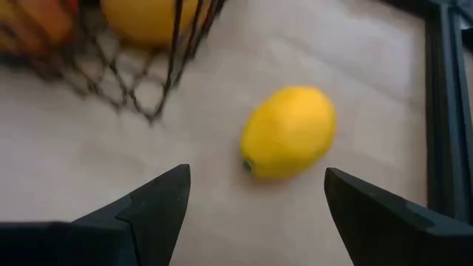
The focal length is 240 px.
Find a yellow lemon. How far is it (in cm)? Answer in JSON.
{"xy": [290, 129], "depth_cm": 12.6}
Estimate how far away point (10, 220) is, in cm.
12.8
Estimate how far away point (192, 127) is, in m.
0.168
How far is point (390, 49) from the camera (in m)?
0.238
